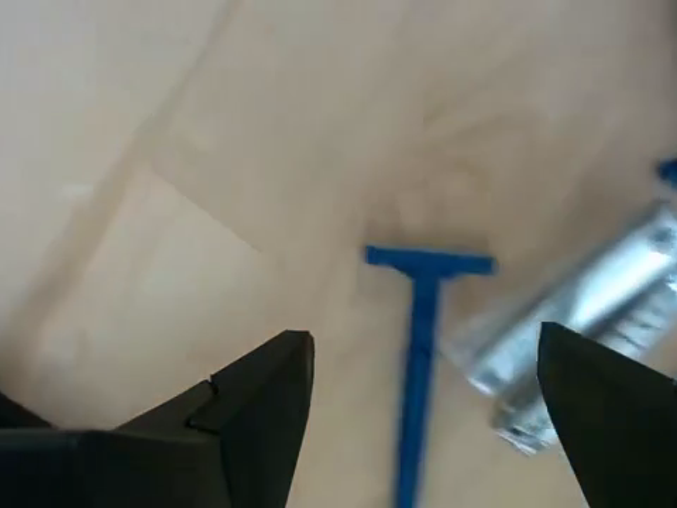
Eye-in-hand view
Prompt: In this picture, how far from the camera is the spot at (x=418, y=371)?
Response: approx. 16.3 centimetres

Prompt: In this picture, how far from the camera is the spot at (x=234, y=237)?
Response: approx. 15.7 centimetres

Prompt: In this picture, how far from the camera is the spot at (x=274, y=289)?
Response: approx. 16.2 centimetres

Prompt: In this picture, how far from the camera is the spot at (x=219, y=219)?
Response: approx. 15.6 centimetres

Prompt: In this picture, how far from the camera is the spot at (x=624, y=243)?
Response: approx. 13.3 centimetres

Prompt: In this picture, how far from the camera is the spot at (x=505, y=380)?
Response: approx. 15.9 centimetres

